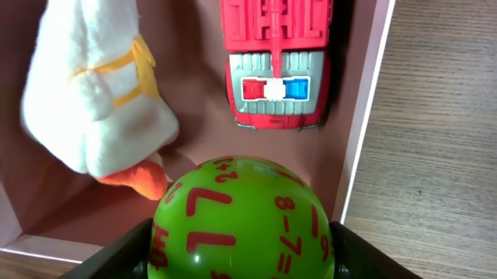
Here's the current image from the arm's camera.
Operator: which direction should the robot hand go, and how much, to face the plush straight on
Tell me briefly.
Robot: 3.0 inches to the left and 1.1 inches up, roughly.
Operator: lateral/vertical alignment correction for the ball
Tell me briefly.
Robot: It needs 0.0 inches to the left and 0.7 inches up.
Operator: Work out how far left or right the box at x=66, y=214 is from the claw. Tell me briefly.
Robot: Around 5.1 inches to the left.
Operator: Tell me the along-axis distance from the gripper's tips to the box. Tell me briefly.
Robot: Approximately 2.6 inches.
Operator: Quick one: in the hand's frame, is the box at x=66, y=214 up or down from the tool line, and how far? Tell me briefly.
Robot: Move the gripper 2.1 inches down.
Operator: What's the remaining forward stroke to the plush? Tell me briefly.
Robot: 1.9 inches in the pointing direction.
